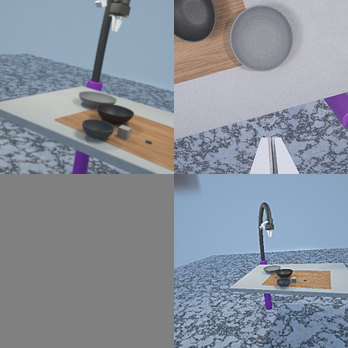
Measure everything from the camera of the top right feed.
Operator: How far is the surface at 281,20 away from the bowl at 261,38 in cm?
Robot: 7 cm
Operator: Now determine: the surface at 319,138 or the surface at 218,61, which is farther from the camera?
Robot: the surface at 319,138
Operator: is the camera less than 19 cm away from the bowl at 261,38
Robot: no
Operator: Compared with the surface at 187,83, is the surface at 264,48 closer to the camera?
Robot: yes
Operator: Tell me the distance from the camera to the surface at 281,20. [cm]
Robot: 34 cm
